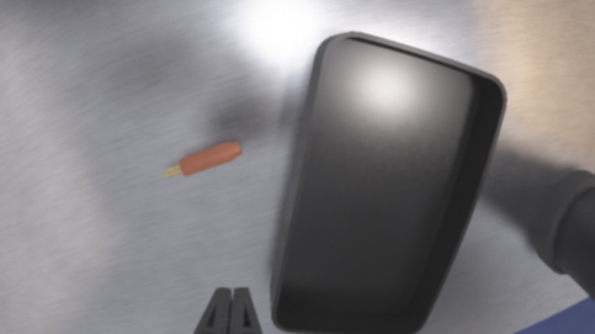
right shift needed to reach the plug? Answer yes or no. No
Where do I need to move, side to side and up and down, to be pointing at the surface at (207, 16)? In the plane at right angles to the fingers, the tool must move to align with the surface at (207, 16) by 2.0 centimeters left and 9.3 centimeters up.
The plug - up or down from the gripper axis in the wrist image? Aiming the end effector at the plug requires, in the camera image, a move up.
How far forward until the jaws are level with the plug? The gripper's remaining advance to be level with the plug is 10.7 centimeters.
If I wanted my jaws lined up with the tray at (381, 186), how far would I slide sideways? With respect to the gripper tips, the lateral displacement of the tray is 8.2 centimeters right.
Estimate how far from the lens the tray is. The camera's distance to the tray comes out to 22.0 centimeters.
